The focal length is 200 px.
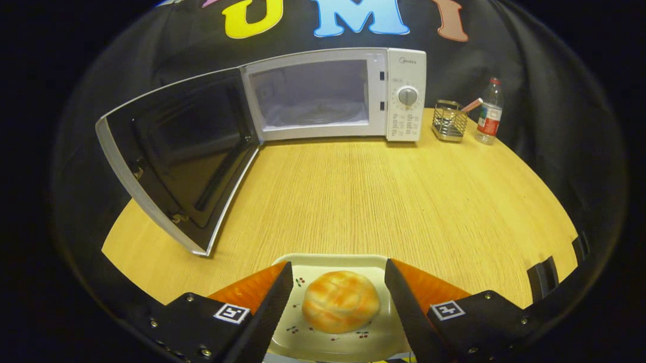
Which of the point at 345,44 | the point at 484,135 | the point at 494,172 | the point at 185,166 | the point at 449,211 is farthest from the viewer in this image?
the point at 345,44

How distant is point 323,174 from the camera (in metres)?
0.36

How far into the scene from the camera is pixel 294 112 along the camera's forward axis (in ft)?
1.43

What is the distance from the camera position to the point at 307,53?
0.29 metres

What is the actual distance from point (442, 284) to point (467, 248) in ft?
0.51

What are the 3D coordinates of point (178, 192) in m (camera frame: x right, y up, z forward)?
(-0.186, -0.014, 0.200)

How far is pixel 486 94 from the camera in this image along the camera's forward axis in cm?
31.2

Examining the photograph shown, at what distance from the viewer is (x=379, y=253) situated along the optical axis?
214mm

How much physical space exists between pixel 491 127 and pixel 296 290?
1.895 feet

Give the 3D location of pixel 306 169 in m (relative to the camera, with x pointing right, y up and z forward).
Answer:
(-0.033, 0.027, 0.386)

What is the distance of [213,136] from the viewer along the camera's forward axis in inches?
11.29

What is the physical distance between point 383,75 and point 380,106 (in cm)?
8.1

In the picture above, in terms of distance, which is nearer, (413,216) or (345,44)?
(413,216)

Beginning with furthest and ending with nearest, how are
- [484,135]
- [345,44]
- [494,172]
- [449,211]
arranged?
1. [345,44]
2. [484,135]
3. [494,172]
4. [449,211]

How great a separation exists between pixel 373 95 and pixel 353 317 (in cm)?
40.9

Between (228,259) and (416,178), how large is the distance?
0.34 meters

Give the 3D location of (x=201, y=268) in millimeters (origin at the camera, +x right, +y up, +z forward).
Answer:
(-184, -144, 221)

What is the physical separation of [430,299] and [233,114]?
43.6cm

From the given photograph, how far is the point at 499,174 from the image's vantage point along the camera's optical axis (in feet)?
0.94

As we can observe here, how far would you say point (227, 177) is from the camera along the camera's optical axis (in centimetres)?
32.6

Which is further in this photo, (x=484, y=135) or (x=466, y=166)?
(x=484, y=135)

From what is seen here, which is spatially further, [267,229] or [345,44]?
[345,44]

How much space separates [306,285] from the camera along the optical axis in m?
0.19
